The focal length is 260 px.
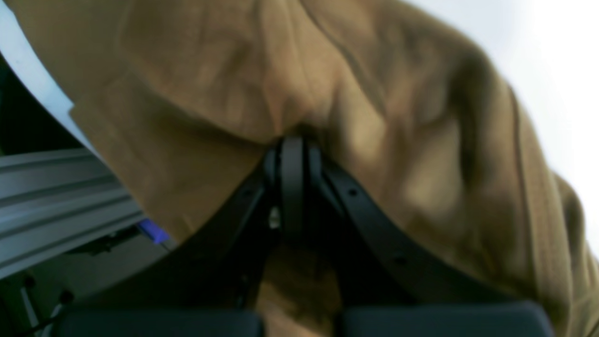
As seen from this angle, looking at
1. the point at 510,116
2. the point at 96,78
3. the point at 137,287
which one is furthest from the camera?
the point at 96,78

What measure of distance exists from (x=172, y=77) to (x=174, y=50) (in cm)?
1.3

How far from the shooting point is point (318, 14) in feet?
0.37

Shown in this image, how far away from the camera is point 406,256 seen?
0.196 ft

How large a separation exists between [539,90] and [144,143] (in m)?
0.19

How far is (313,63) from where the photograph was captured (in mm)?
112

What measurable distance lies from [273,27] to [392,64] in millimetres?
54

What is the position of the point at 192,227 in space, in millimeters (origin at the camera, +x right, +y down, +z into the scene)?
(-53, 29, 129)

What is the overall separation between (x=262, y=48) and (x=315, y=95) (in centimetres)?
3.3

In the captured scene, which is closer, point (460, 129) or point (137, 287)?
point (137, 287)

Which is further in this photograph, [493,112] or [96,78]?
[96,78]

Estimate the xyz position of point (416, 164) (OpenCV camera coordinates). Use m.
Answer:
(0.050, -0.002, 0.111)

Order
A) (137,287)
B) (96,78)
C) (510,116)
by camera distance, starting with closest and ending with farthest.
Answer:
(137,287) < (510,116) < (96,78)

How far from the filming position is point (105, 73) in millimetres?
141

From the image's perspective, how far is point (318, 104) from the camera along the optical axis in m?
0.11

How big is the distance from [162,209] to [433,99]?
13.8 centimetres

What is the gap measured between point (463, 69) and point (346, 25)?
2.03 inches

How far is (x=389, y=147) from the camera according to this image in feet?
0.38

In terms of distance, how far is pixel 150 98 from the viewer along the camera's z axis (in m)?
0.13

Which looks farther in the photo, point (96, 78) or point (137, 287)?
point (96, 78)

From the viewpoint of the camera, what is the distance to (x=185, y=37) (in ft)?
0.41

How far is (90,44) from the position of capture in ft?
0.46

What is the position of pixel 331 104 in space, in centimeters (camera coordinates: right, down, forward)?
(1.4, -2.8, 11.3)
